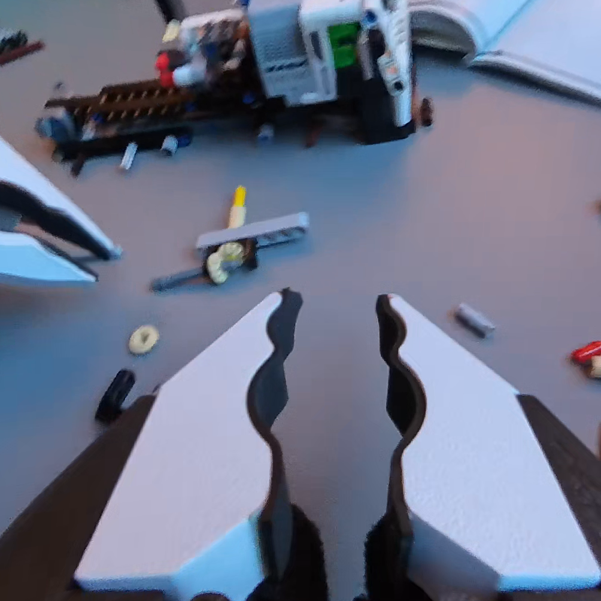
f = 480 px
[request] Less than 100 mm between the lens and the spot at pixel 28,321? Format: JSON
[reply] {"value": false}
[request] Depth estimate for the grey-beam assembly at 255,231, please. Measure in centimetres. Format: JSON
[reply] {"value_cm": 22.4}
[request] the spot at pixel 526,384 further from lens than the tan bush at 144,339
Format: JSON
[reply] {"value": false}
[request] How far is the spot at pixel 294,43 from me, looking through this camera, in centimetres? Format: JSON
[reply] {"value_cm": 22.0}
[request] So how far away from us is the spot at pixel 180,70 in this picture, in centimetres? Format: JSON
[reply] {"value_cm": 25.4}
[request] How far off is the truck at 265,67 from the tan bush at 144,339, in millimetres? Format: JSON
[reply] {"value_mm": 132}
